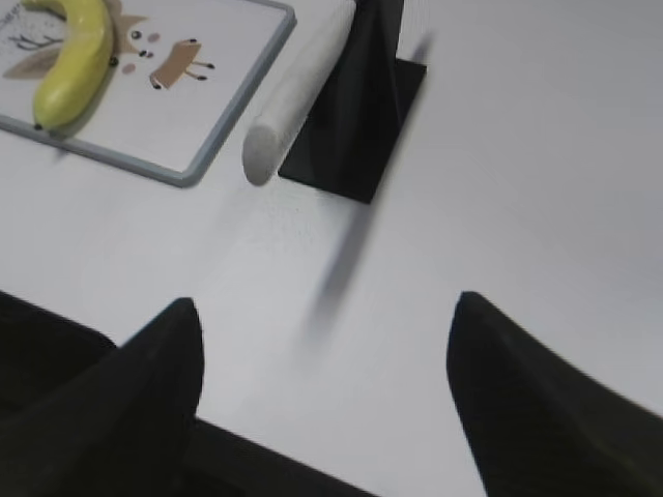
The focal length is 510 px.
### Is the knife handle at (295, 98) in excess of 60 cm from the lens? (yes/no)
No

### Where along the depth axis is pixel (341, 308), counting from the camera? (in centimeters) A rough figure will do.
Around 35 cm.

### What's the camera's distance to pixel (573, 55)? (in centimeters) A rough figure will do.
Roughly 46 cm from the viewpoint.

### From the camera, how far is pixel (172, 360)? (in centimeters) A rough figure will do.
Roughly 10 cm.

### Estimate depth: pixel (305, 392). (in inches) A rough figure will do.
Depth: 13 in.

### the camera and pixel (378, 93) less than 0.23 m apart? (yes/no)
No

